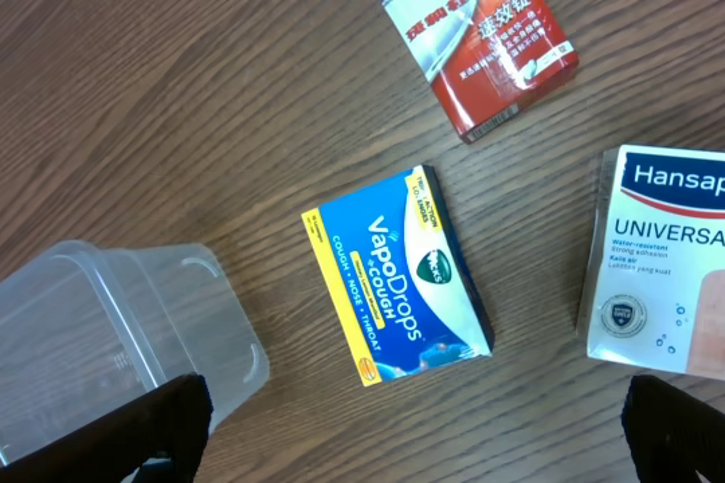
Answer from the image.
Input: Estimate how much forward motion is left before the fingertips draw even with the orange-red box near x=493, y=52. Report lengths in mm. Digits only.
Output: 170
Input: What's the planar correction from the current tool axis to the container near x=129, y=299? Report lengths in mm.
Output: 145 left; 49 down
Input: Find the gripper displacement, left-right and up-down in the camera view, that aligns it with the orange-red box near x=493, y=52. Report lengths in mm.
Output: 41 right; 66 up
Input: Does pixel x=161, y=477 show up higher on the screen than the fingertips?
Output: no
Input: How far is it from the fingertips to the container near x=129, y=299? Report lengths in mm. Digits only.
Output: 192
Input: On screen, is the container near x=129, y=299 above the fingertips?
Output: yes
